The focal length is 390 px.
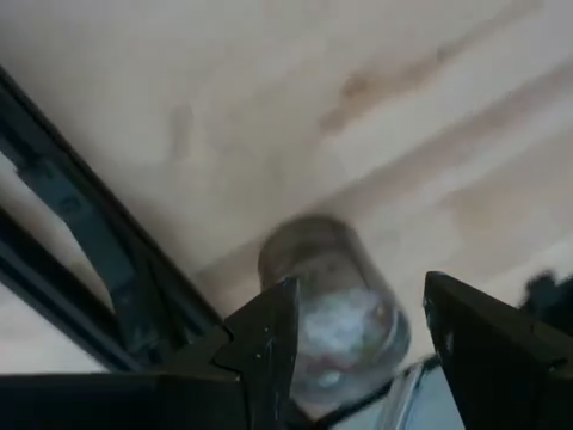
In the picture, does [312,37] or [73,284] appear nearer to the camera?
[312,37]

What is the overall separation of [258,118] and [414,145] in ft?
0.346

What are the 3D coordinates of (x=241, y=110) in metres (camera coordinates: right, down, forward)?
(-0.026, -0.062, 0.233)

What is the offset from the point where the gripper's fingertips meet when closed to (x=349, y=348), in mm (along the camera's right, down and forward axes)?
(13, 52, 98)

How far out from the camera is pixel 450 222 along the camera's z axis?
28.4 centimetres

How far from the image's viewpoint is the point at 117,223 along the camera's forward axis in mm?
236

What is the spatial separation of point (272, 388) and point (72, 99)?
0.680 ft

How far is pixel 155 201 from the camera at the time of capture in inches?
9.83

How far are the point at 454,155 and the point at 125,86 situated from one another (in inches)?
8.32

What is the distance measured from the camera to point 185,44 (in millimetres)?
216

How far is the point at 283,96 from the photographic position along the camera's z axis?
0.762 ft

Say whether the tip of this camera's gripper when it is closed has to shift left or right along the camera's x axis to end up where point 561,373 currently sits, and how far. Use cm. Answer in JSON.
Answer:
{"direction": "right", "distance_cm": 1.9}

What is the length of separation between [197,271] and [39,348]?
0.379 ft

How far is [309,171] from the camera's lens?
0.253 m

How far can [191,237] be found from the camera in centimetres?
26.3

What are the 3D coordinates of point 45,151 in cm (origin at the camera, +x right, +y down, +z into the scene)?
(-12.4, -3.3, 21.2)

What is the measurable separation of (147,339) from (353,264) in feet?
0.387

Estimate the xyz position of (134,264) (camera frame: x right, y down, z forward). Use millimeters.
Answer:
(-86, 28, 229)

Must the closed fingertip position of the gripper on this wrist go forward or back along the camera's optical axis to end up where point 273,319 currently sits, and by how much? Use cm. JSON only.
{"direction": "back", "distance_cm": 3.1}

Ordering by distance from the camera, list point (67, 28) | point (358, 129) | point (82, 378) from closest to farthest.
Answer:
point (82, 378) < point (67, 28) < point (358, 129)

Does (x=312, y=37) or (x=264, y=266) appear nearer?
(x=312, y=37)

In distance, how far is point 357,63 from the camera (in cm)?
22.9

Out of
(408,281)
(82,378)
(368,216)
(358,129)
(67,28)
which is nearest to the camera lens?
(82,378)

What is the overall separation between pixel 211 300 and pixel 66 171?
0.413 feet

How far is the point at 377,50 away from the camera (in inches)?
8.96

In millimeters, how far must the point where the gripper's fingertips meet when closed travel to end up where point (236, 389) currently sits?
58

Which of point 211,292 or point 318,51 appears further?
point 211,292
